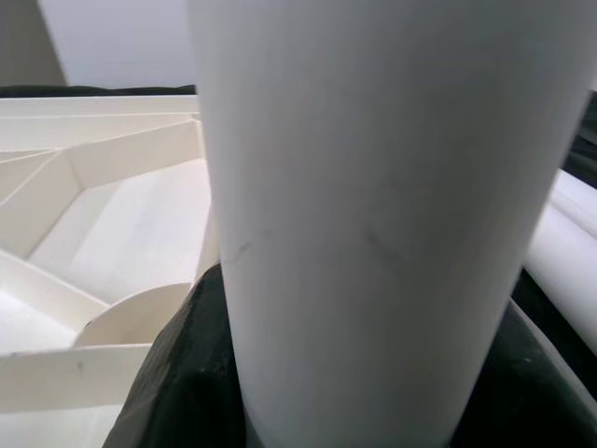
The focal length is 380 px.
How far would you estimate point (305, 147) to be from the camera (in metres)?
0.047

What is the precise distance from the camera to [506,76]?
0.138 ft

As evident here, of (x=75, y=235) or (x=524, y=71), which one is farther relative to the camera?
(x=75, y=235)

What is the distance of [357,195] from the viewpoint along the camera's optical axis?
4.8cm

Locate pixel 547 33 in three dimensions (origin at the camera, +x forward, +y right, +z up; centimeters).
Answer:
(4.0, 2.7, 2.0)

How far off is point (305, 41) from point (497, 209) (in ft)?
0.108

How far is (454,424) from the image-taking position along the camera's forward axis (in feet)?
0.203

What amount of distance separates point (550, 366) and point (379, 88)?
0.053 meters

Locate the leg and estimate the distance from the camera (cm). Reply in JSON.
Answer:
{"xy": [374, 215], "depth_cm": 4.9}

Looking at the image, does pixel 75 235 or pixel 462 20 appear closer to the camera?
pixel 462 20

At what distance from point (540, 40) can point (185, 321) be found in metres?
0.063

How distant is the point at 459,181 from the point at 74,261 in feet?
0.783

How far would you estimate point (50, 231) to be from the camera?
9.95 inches

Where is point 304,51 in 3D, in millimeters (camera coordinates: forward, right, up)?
(42, 1, 19)

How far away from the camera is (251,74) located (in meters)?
0.046

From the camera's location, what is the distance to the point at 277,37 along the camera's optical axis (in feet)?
0.139

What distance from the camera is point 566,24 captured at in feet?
0.134
